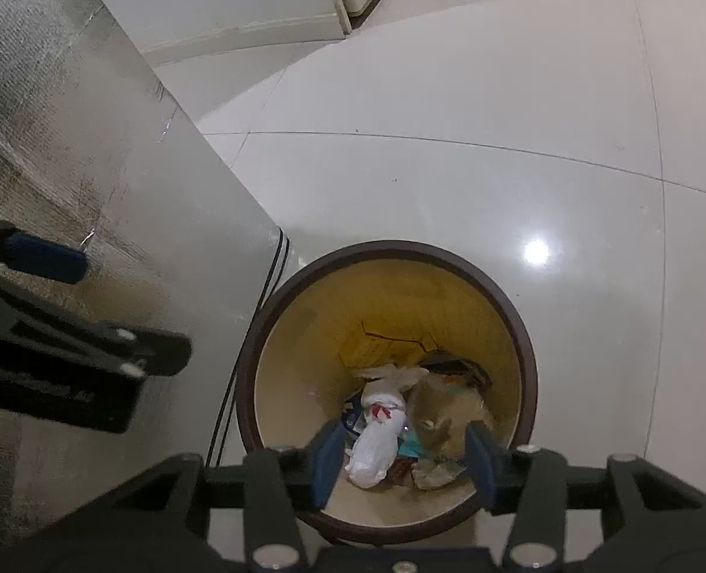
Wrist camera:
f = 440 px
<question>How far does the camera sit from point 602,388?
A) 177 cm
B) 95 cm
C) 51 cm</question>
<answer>C)</answer>
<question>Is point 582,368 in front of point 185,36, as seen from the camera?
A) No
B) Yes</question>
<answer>B)</answer>
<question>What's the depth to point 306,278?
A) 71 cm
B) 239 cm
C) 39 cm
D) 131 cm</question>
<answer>C)</answer>
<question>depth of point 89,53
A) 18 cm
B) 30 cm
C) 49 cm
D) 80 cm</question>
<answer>B)</answer>
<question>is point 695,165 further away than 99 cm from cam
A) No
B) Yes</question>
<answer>A)</answer>
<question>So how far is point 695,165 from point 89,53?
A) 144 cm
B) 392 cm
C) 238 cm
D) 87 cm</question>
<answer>D)</answer>
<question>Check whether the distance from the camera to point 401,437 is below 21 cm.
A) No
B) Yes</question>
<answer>A)</answer>
